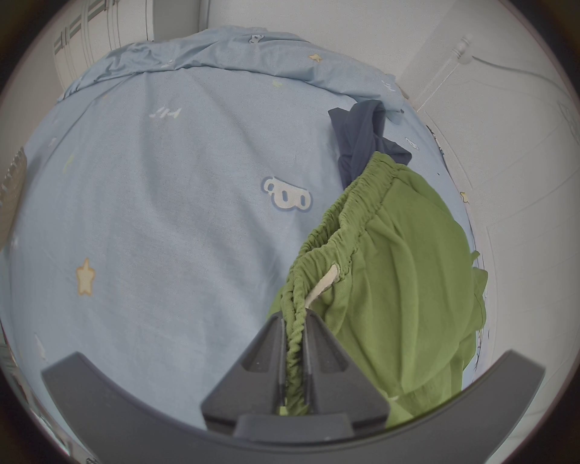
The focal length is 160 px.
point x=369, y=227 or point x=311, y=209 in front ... point x=369, y=227
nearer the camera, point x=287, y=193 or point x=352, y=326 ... point x=352, y=326
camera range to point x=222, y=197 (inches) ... 6
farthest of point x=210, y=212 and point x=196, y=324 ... point x=210, y=212
